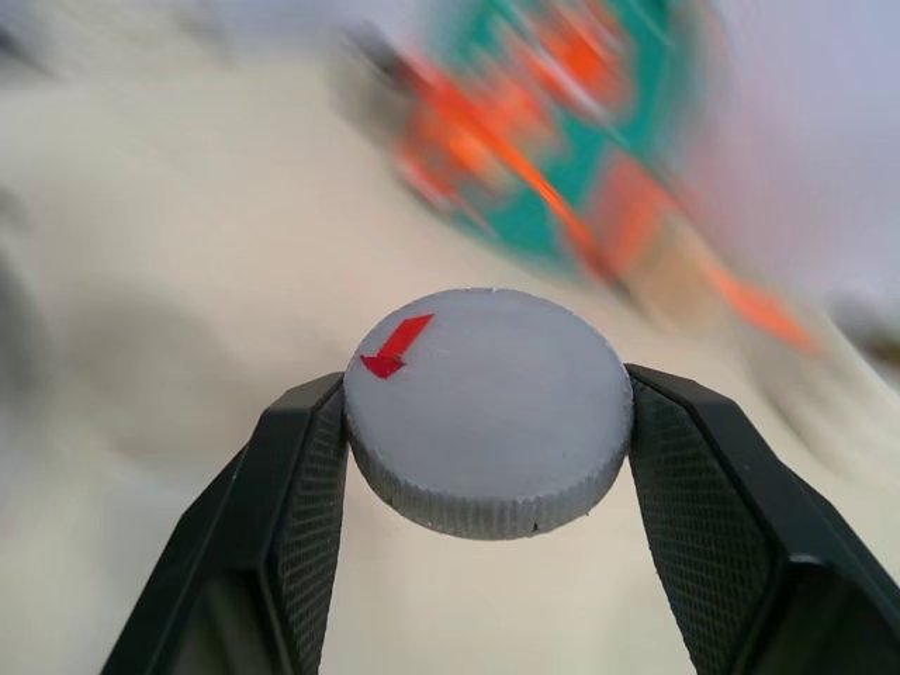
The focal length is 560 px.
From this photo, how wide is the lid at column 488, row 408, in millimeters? I'd put it at 47 mm.
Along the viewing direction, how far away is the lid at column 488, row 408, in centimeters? Roughly 8.9 cm.
